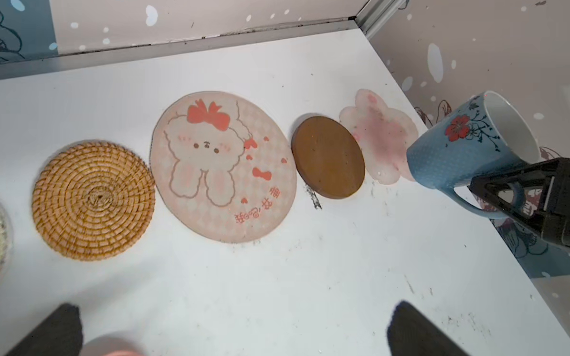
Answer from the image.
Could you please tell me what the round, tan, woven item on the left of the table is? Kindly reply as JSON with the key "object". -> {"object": "woven coaster"}
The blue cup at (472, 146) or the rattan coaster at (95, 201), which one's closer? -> rattan coaster
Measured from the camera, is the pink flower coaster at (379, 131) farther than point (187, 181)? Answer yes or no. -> yes
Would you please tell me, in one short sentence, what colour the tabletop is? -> The tabletop is white.
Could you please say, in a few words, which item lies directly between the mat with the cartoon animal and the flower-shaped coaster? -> The brown round coaster
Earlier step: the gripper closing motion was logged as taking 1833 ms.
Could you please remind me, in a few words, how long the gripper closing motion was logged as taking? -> 1833 ms
